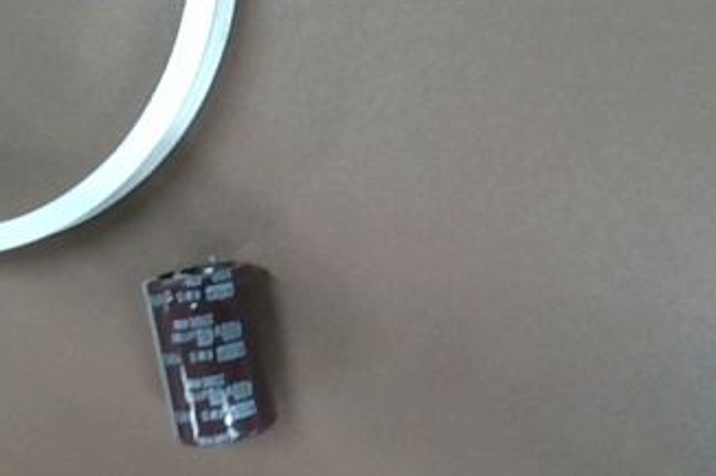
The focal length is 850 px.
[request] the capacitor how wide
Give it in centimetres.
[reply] 2.6
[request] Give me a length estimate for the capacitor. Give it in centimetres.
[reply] 4.8
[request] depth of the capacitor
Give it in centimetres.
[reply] 22.5
